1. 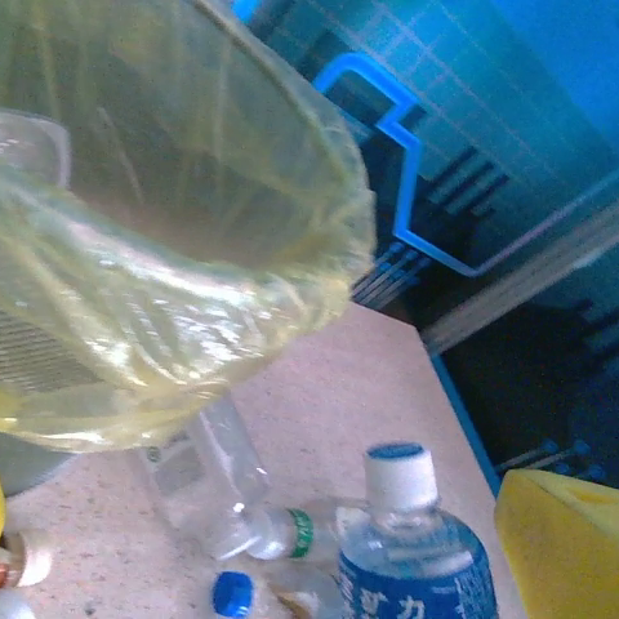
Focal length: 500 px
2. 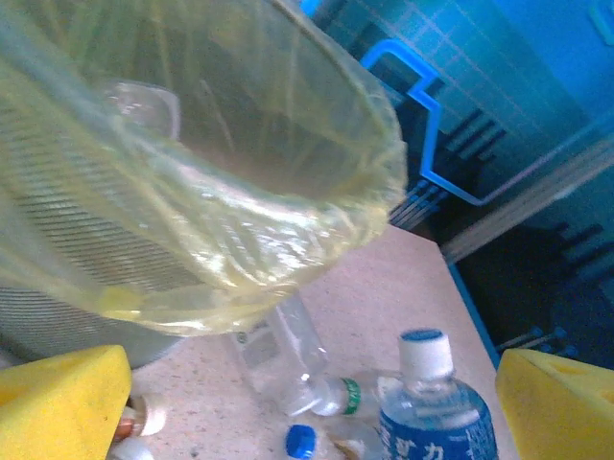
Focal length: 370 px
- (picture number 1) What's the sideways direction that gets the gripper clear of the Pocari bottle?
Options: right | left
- left
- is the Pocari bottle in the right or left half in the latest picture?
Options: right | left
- right
